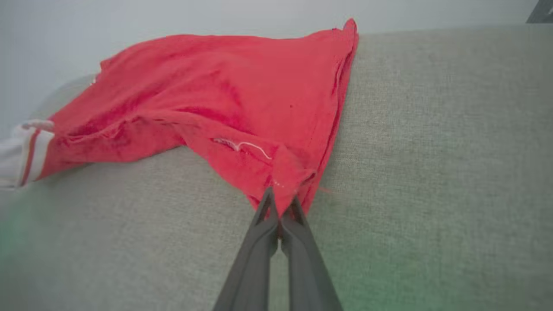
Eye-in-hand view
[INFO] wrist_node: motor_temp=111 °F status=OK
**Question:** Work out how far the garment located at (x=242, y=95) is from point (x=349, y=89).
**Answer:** 10 centimetres.

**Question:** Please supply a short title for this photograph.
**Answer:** Gripper at a Red Garment

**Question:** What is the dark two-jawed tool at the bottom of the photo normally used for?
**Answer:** It is normally used for grasping and holding objects.

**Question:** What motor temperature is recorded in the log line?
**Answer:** The recorded motor temperature is 111 °F.

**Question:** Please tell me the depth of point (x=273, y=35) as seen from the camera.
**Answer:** 42 centimetres.

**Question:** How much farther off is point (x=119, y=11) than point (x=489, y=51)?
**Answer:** 28 centimetres.

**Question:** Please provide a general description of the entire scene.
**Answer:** A piece of fabric with a pale, striped end lies loosely spread on a plain grey-green surface. The dark jaws of a gripper reach in from the bottom of the view and meet the near edge of the fabric. A pale area is visible along the top of the photo.

